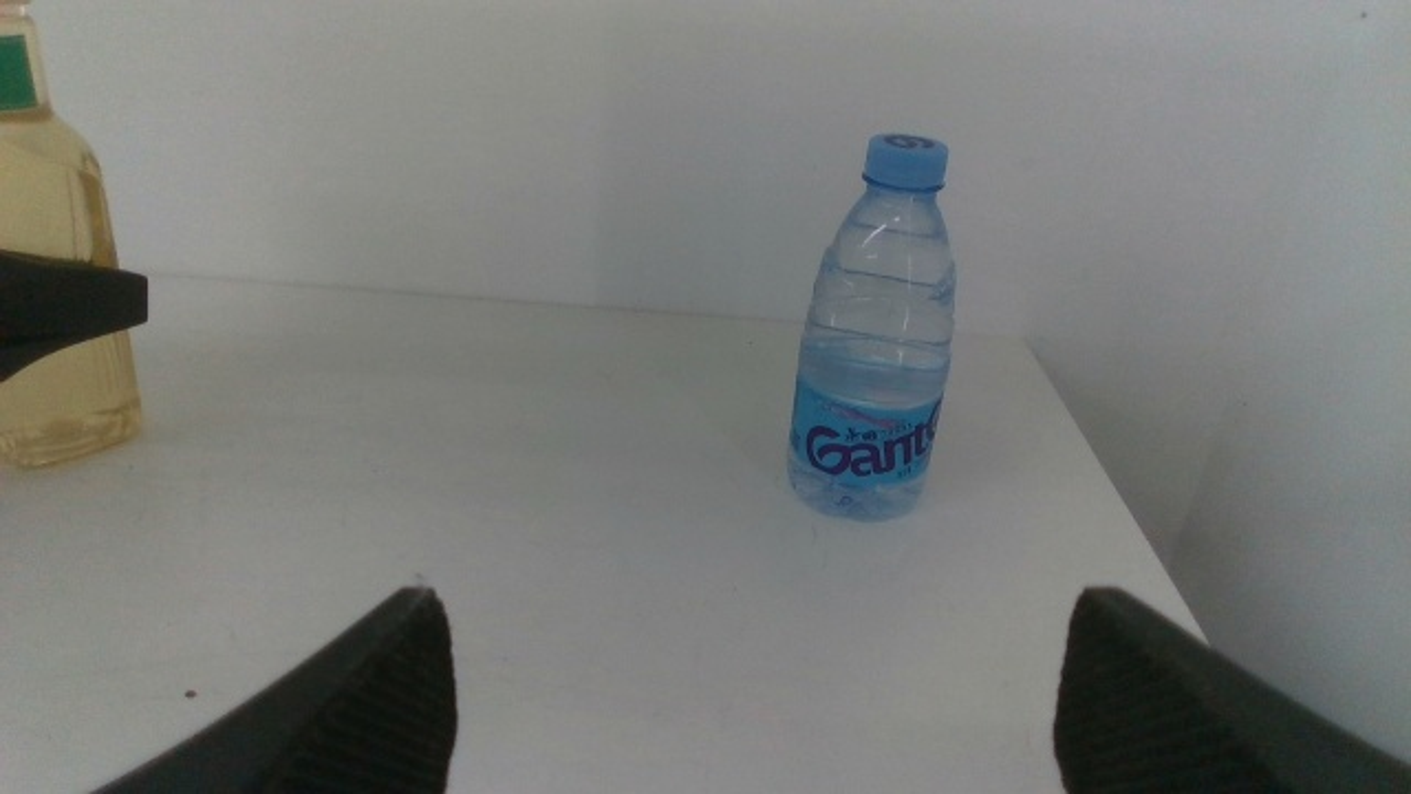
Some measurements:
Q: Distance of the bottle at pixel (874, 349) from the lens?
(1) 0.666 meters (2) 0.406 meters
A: 2
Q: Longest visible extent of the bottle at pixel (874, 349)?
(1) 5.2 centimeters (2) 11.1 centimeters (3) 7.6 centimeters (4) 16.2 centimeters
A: 4
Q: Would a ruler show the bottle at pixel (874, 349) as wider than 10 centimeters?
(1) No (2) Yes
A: 1
